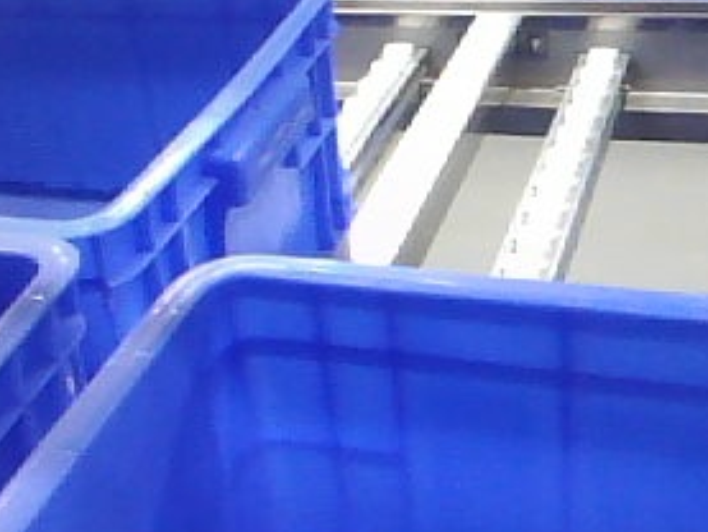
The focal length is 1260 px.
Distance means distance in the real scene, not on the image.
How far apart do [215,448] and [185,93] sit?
15.31 inches

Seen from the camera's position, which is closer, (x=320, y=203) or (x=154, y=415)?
(x=154, y=415)

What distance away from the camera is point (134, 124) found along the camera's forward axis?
0.847m

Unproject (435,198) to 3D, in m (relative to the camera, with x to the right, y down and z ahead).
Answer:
(0.055, -0.046, 0.855)

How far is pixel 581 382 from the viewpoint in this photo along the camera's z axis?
44.8cm

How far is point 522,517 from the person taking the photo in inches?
19.36

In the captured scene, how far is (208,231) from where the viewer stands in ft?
1.996

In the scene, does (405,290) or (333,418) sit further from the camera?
(333,418)

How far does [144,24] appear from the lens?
31.85 inches

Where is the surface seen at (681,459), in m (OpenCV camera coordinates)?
(0.118, 0.070, 0.453)

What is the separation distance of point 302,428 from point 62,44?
42.9 cm

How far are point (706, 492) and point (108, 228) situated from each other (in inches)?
10.05

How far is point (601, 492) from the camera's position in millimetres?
473

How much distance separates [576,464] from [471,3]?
28.59 inches

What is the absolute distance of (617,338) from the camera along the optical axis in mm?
434

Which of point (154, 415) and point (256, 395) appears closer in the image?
point (154, 415)

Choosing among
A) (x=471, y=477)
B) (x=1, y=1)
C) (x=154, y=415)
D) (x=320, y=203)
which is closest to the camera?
(x=154, y=415)

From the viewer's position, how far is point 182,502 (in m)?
0.459

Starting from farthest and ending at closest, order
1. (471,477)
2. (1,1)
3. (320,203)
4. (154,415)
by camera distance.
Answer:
(1,1) → (320,203) → (471,477) → (154,415)

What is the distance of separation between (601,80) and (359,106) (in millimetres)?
200

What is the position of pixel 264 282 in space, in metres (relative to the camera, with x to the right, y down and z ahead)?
(-0.033, 0.006, 0.470)

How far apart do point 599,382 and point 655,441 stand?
0.031m

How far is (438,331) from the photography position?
1.497ft
